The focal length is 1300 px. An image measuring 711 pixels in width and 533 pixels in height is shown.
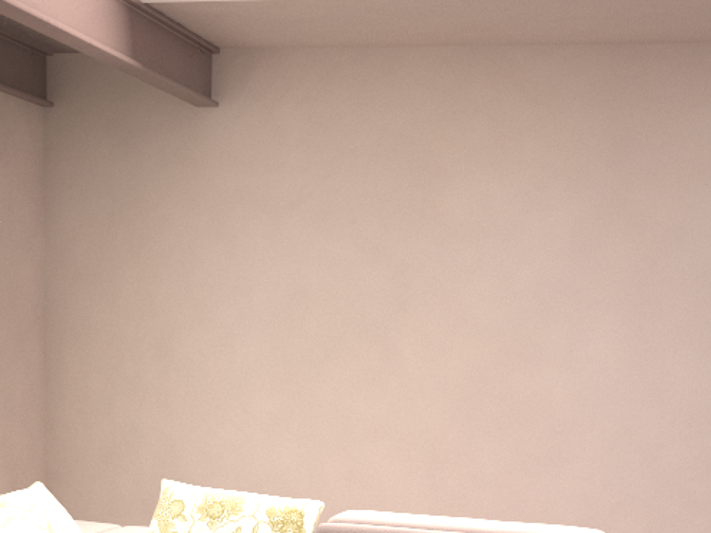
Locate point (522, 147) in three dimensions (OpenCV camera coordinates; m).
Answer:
(0.60, -0.41, 5.01)

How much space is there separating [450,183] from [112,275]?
4.60 ft

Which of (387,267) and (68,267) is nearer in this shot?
(387,267)

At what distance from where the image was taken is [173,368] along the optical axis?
5.32 m

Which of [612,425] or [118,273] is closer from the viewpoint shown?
[612,425]

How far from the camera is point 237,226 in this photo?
17.3 ft

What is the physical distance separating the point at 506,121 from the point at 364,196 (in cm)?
58

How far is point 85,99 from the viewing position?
17.9 feet

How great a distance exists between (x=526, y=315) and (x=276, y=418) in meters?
1.05

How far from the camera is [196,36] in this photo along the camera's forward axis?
16.7ft

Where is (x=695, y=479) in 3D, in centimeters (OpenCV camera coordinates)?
(125, 76, 476)

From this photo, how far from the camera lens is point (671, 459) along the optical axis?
15.7 feet

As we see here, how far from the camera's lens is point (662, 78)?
490 centimetres

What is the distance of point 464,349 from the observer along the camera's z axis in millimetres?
5013

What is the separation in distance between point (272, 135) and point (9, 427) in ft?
4.97

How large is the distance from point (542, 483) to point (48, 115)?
7.98ft

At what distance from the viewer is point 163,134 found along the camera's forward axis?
5376 mm

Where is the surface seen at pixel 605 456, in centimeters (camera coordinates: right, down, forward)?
(93, 69, 485)

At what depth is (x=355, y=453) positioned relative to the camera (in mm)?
5099

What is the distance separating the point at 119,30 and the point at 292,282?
3.74 feet
